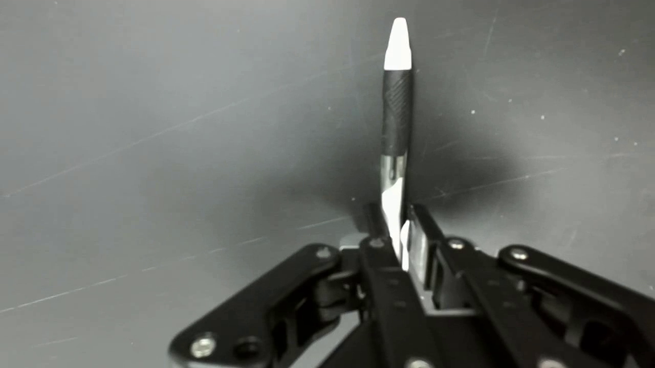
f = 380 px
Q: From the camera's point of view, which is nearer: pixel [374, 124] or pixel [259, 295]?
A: Pixel [259, 295].
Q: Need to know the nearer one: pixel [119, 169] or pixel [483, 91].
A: Pixel [483, 91].
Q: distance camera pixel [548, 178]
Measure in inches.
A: Approx. 6.6 in.
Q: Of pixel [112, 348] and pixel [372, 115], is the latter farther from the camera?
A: No.
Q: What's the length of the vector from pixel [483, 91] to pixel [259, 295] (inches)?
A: Approx. 4.9 in.
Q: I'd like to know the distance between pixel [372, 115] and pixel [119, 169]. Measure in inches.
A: Approx. 4.9 in.
